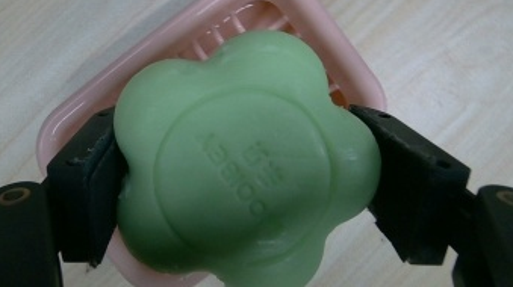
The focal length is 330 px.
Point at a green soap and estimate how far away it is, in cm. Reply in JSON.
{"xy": [253, 159], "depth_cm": 6.9}
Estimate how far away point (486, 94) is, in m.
0.160
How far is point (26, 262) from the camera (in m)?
0.050
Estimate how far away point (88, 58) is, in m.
0.151
